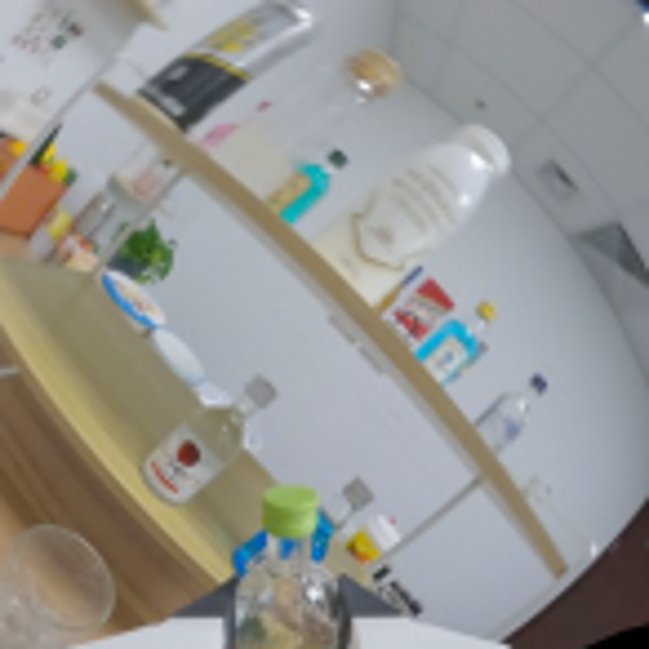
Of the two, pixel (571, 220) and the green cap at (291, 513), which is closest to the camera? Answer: The green cap at (291, 513) is nearer the lens.
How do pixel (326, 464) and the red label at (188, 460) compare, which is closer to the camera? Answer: The red label at (188, 460).
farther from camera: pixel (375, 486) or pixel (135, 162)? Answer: Pixel (375, 486) is further away.
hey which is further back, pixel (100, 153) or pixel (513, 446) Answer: The farther one is pixel (513, 446).
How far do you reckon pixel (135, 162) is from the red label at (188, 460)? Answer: 1.47 m
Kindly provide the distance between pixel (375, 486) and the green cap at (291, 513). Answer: Around 2.11 m.
